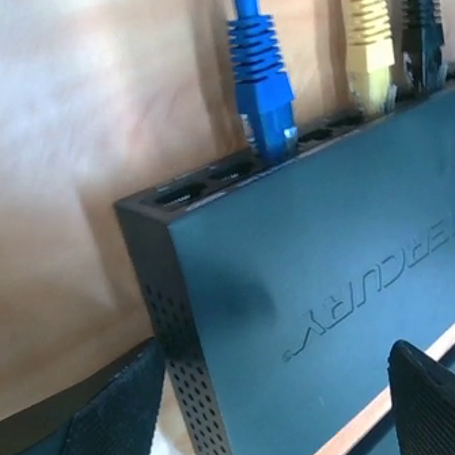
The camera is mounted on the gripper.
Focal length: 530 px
### Should the end effector go left or right so it's aligned with the yellow plug seen at (368, 25)?
Right

### How far does the camera sit from the yellow plug seen at (368, 25)?
5.9 inches

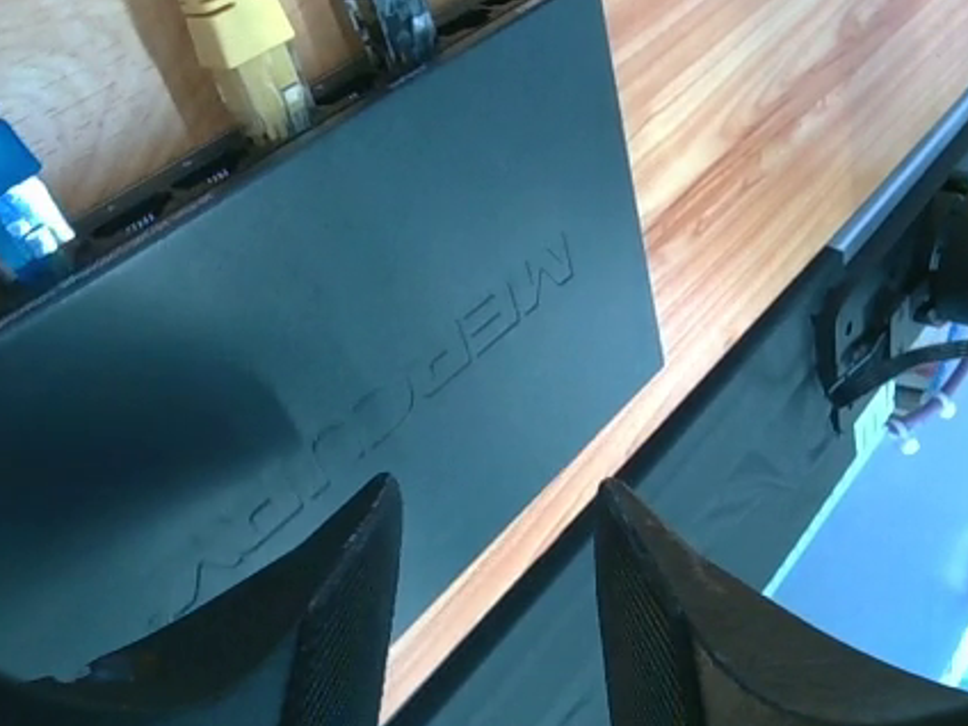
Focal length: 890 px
### Should the end effector go left or right so it's aligned with the yellow plug seen at (240, 28)?
Left

### How far does the camera sit from the yellow plug seen at (240, 28)?
5.2 inches

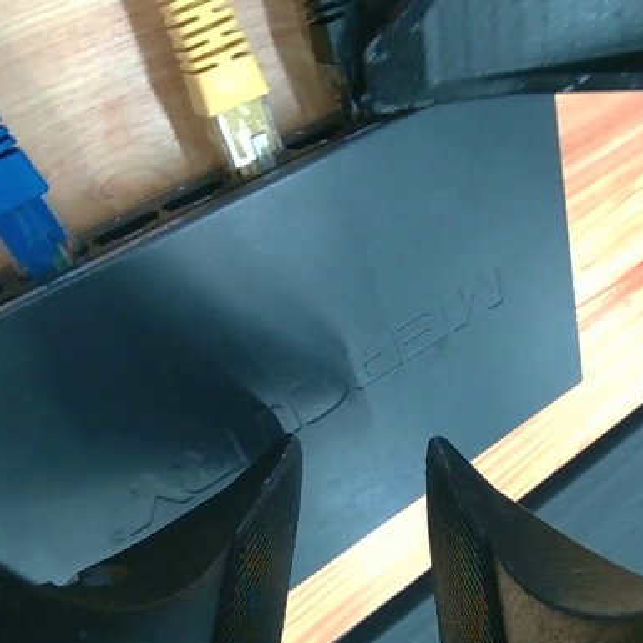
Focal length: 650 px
### Should the end effector go left or right so it's aligned with the yellow plug seen at (222, 72)?
Left

### How far does the camera sit from the yellow plug seen at (222, 72)?
4.7 inches

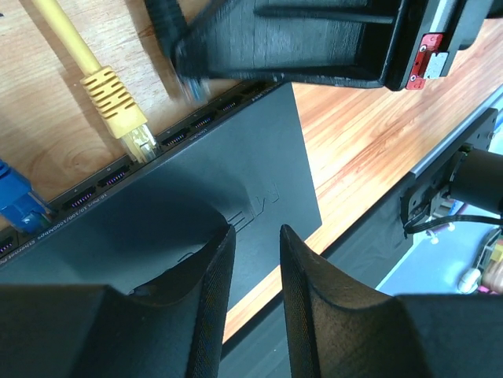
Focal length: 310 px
### Should the end effector go left or right so it's aligned with the yellow plug seen at (124, 120)?
Left

### How far does the camera sit from the blue plug seen at (23, 208)?
3.9 inches

